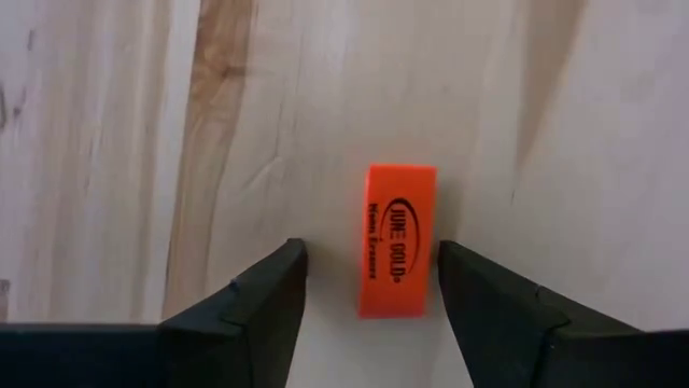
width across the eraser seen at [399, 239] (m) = 0.02
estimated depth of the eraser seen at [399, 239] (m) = 0.10
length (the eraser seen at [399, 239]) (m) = 0.05
